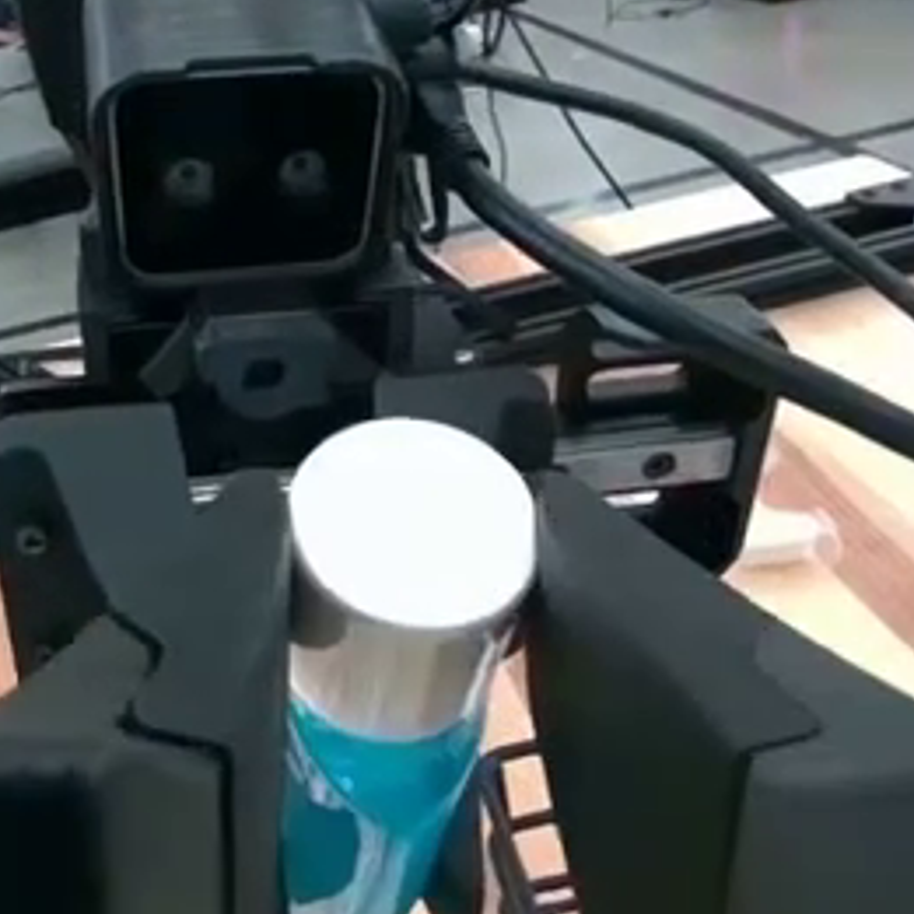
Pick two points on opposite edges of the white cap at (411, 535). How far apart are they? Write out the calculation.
True span ~ 2.8 cm
Endpoints: (411, 421), (411, 733)
Span in the image = 733 - 421 = 312 px
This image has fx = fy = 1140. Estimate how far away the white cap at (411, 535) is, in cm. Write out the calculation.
Depth = focal length * true span / span in the image = 1140 * 2.8 / 312 = 10.2 cm
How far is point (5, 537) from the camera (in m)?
0.169
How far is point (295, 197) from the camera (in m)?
0.189
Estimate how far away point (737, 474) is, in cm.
20.7
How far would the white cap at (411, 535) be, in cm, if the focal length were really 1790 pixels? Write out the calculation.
Depth = focal length * true span / span in the image = 1790 * 2.8 / 312 = 16.1 cm
